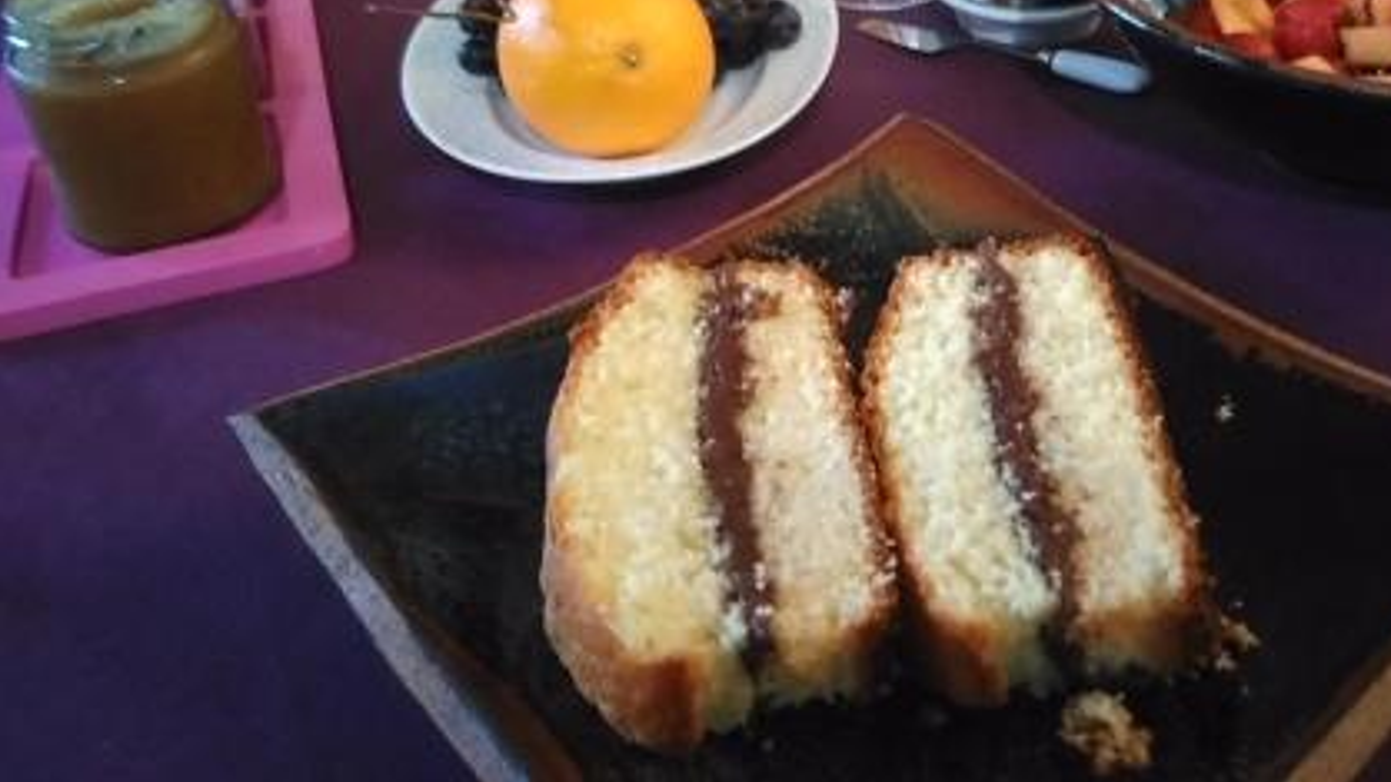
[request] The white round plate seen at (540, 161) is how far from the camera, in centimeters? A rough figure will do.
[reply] 75 centimeters or so.
